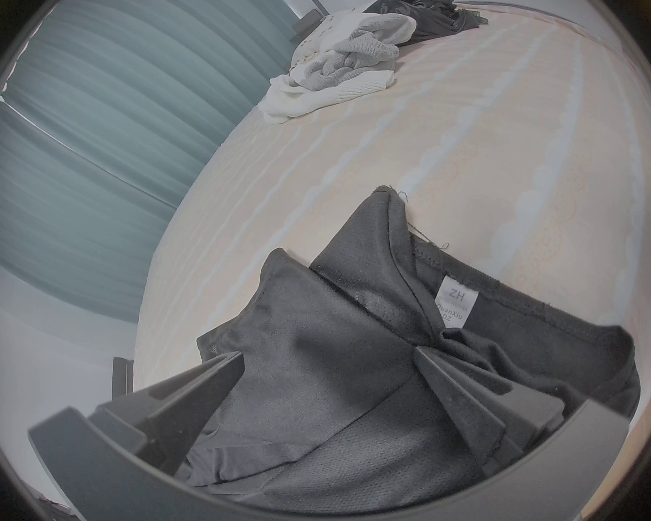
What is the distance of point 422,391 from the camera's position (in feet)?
0.229

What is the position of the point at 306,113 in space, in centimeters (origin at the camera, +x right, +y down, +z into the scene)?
(-3.2, -25.9, 27.9)

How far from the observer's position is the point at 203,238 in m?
0.355

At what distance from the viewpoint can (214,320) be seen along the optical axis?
8.32 inches

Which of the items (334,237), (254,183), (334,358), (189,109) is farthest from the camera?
(189,109)

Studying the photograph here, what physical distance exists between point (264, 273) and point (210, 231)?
0.257 metres

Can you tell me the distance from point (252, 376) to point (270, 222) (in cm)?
15.6

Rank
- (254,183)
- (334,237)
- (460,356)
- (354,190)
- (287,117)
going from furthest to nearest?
(287,117) → (254,183) → (354,190) → (334,237) → (460,356)

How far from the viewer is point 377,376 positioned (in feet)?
0.275

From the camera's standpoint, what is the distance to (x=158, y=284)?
1.964 feet

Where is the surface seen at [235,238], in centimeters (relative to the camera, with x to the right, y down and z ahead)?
(-12.7, -3.2, 24.9)

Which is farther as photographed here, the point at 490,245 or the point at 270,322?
the point at 270,322

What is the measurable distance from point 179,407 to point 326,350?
0.080 m

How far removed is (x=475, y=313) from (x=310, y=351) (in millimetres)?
95

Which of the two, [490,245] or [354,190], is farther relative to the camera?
[354,190]

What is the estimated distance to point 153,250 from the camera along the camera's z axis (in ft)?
4.318

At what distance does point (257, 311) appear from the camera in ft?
0.492

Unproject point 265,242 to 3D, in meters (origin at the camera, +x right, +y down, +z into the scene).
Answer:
(-0.065, -0.020, 0.197)

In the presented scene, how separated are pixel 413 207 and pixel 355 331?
0.286ft

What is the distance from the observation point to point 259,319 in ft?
0.476

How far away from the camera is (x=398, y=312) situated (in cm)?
8.7

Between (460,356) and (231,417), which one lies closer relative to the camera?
(460,356)

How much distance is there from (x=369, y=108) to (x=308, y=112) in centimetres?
14.0
